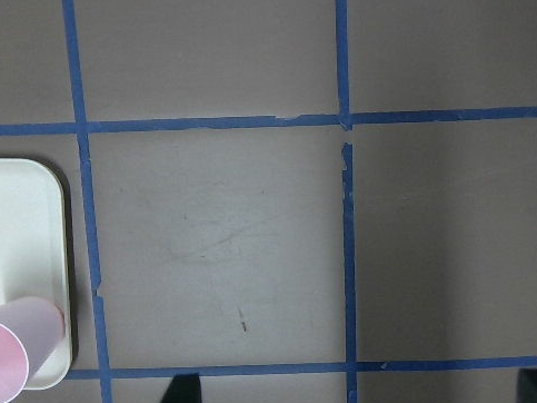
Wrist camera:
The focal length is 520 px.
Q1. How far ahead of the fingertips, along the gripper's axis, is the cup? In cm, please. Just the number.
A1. 29.8

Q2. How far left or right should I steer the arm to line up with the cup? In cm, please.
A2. left: 30.0

